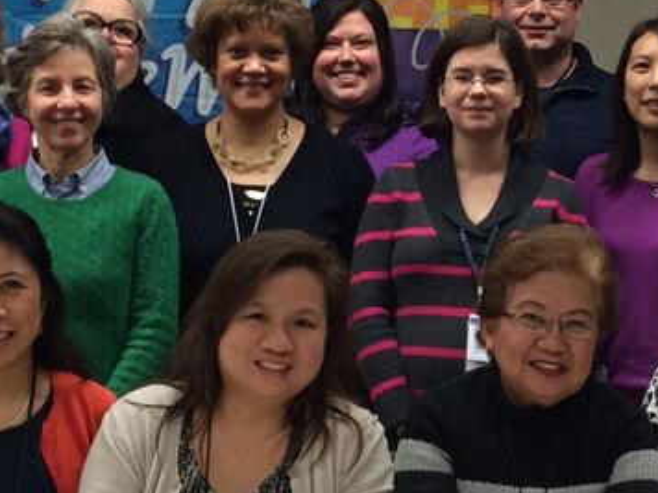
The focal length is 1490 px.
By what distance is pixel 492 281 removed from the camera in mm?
2318

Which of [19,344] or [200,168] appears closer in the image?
[19,344]

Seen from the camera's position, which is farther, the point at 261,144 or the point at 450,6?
the point at 450,6

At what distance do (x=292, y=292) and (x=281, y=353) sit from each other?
10cm

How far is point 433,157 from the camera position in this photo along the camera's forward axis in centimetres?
303

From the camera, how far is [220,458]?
2.22 meters

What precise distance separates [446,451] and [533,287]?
0.29 meters

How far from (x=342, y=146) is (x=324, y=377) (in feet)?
3.30

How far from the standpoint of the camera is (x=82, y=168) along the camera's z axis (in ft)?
9.67

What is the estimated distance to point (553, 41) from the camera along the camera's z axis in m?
3.60

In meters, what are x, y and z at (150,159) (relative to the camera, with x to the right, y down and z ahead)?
(-0.37, -0.18, 3.21)

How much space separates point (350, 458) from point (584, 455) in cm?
36

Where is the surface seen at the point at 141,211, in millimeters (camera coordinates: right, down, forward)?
(-357, -67, 2911)

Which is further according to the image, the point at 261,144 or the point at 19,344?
the point at 261,144

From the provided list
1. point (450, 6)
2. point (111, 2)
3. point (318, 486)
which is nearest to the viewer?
point (318, 486)

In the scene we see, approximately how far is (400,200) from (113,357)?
0.63 m

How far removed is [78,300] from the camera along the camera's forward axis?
285cm

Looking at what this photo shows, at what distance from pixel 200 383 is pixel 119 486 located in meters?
0.19

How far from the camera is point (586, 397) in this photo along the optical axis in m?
2.30

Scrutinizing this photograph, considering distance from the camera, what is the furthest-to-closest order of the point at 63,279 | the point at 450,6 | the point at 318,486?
the point at 450,6, the point at 63,279, the point at 318,486

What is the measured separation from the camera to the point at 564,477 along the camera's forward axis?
2245 millimetres

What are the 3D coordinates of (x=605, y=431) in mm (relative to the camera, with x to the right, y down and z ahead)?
(424, 285, 2263)

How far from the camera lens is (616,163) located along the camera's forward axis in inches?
121
